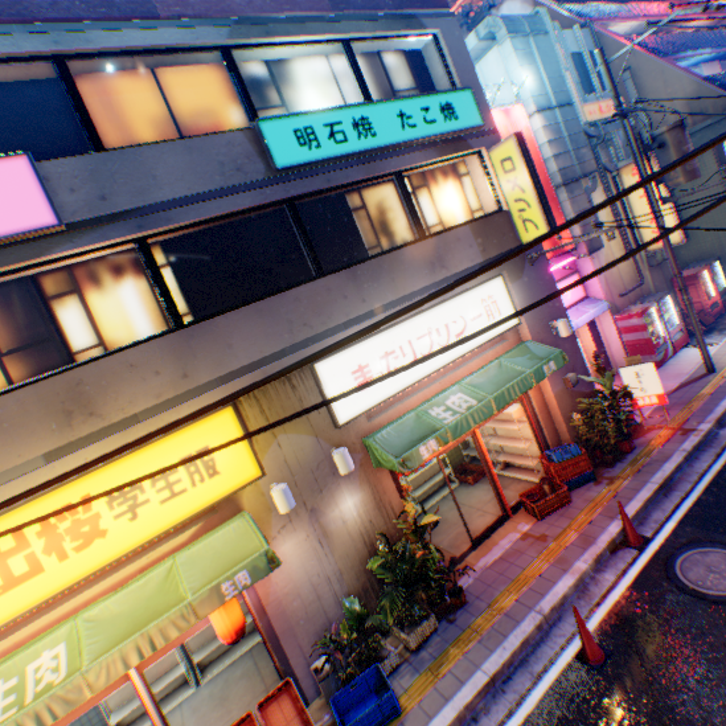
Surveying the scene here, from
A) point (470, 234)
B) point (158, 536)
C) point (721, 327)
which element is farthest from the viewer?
point (721, 327)

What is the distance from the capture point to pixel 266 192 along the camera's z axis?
7.58 metres

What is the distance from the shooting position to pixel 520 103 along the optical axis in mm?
13582

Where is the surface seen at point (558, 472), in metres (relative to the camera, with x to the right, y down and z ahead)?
(4.63, 2.56, 10.22)

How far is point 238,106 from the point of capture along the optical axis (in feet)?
26.4

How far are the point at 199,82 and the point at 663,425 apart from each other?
13.5 metres

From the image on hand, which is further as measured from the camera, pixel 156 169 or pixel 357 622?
pixel 357 622

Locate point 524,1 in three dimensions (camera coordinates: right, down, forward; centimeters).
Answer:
(752, -1686, 1878)

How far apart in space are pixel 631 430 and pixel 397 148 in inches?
378

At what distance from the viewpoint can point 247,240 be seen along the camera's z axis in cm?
804

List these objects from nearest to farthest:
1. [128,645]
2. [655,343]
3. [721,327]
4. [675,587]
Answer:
[128,645], [675,587], [655,343], [721,327]

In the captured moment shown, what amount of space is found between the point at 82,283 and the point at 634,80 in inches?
844

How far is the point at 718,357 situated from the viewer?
1356 cm

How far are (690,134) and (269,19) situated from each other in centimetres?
1712

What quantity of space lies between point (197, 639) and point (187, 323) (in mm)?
7071

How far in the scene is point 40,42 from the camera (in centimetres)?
608

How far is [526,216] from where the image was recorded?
10179mm

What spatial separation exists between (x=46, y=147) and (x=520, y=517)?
38.6 feet

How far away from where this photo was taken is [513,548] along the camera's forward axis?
924cm

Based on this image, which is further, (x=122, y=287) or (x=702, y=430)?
(x=702, y=430)

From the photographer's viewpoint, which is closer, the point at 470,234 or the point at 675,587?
the point at 675,587

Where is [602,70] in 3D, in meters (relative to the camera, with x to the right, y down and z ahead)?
(6.80, -8.33, 11.58)

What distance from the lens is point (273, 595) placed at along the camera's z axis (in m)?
7.51
